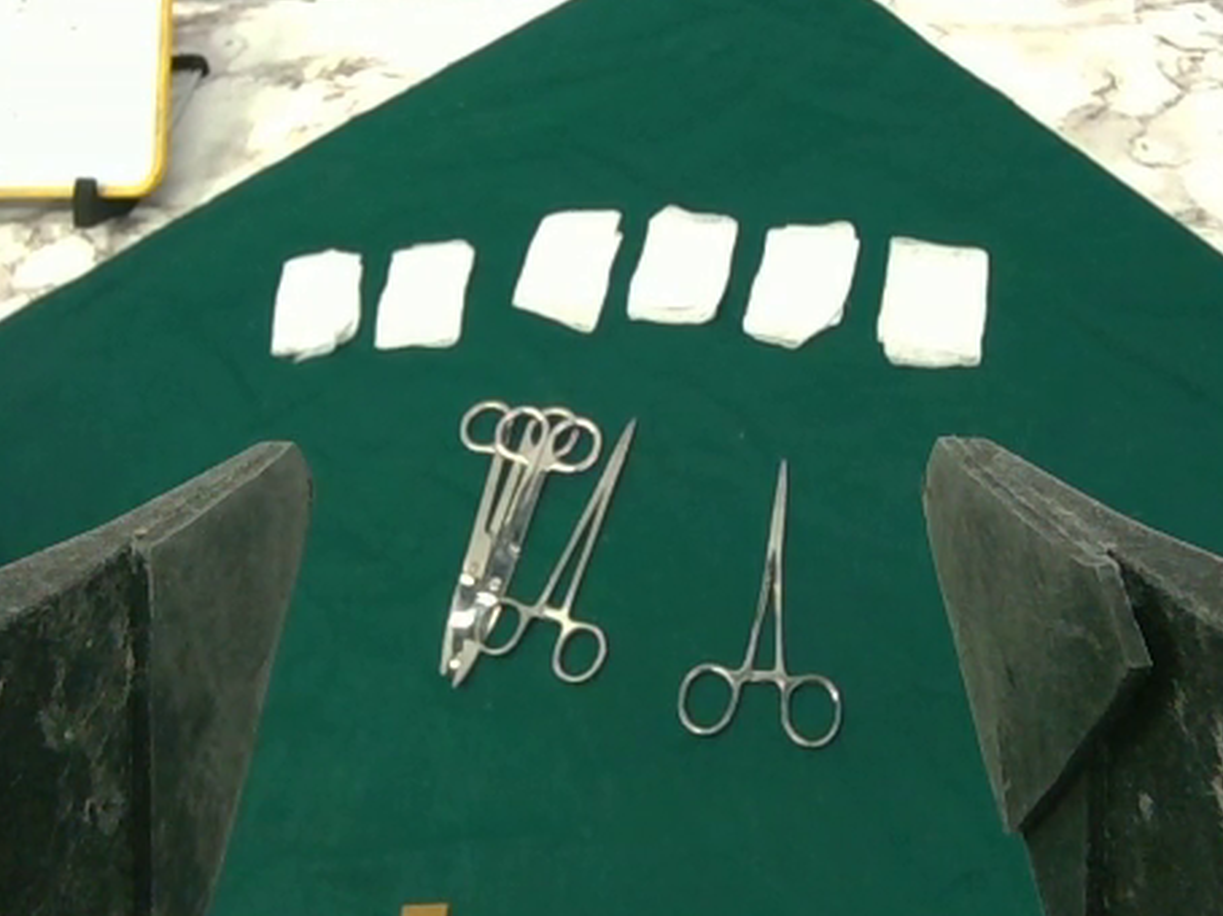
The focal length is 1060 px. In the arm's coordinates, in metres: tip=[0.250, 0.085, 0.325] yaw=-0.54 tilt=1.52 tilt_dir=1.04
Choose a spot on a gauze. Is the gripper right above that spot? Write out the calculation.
Gauze: at (682, 262)
Spot straight below the gripper: (793, 861)
Gap right in the image ≈ -0.033 m
Gap up in the image ≈ 0.288 m
Image right, in the arm's axes = (cos(yaw), sin(yaw)) = (cos(-0.54), sin(-0.54)) = (0.858, -0.514)
Image up, in the arm's axes = (-sin(yaw), cos(yaw)) = (0.514, 0.858)
Move = gap right × image right + gap up × image up = -0.033 × (0.858, -0.514) + 0.288 × (0.514, 0.858) = (0.120, 0.264) m
Target = tip + move = (0.250, 0.085) + (0.120, 0.264) = (0.370, 0.349) m
Length of the move = √(0.120² + 0.264²) = 0.290 m
Lined up (within 0.02 m)? 0.290 ≥ 0.02, so no
